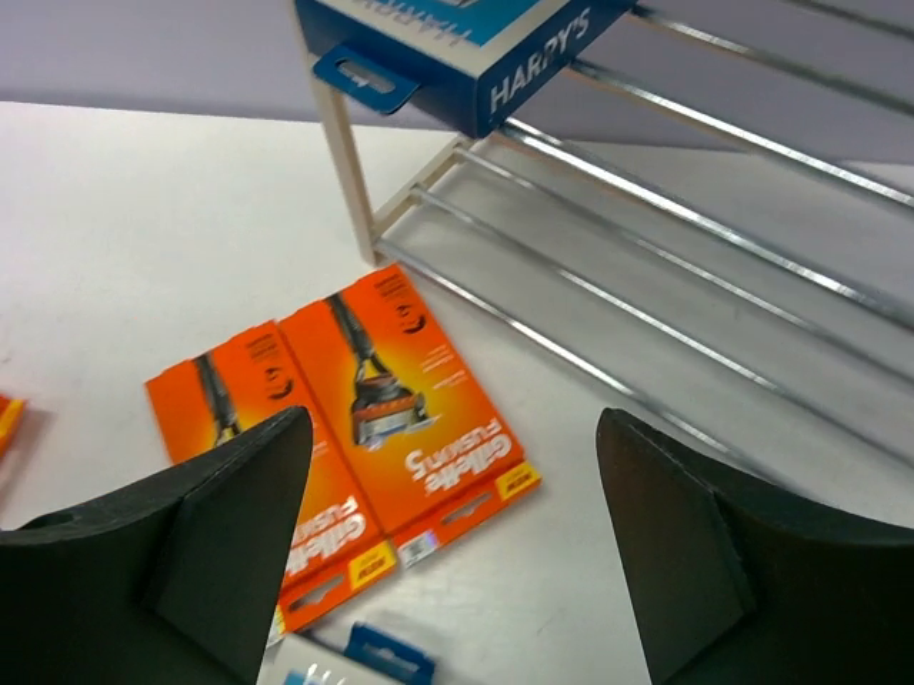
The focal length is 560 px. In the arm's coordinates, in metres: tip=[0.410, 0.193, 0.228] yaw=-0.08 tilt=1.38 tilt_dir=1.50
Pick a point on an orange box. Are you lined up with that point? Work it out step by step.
Orange box: at (433, 453)
Where the gripper would land if lowered vertically: (470, 550)
Gap right in the image ≈ -0.022 m
Gap up in the image ≈ 0.055 m
Image right, in the arm's axes = (cos(yaw), sin(yaw)) = (cos(-0.08), sin(-0.08)) = (0.997, -0.080)
Image up, in the arm's axes = (-sin(yaw), cos(yaw)) = (0.080, 0.997)
Move = gap right · image right + gap up · image up = -0.022 · (0.997, -0.080) + 0.055 · (0.080, 0.997) = (-0.018, 0.057) m
Target = tip + move = (0.410, 0.193) + (-0.018, 0.057) = (0.392, 0.250) m
Length of the move = √((-0.018)² + 0.057²) = 0.060 m
Lined up (within 0.02 m)? 0.060 ≥ 0.02, so no
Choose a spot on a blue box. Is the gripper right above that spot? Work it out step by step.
Blue box: at (467, 60)
Where the gripper would land if lowered vertically: (470, 550)
Gap right in the image ≈ 0.008 m
Gap up in the image ≈ 0.155 m
Image right, in the arm's axes = (cos(yaw), sin(yaw)) = (cos(-0.08), sin(-0.08)) = (0.997, -0.080)
Image up, in the arm's axes = (-sin(yaw), cos(yaw)) = (0.080, 0.997)
Move = gap right · image right + gap up · image up = 0.008 · (0.997, -0.080) + 0.155 · (0.080, 0.997) = (0.020, 0.154) m
Target = tip + move = (0.410, 0.193) + (0.020, 0.154) = (0.430, 0.347) m
Length of the move = √(0.020² + 0.154²) = 0.155 m
Lined up (within 0.02 m)? 0.155 ≥ 0.02, so no
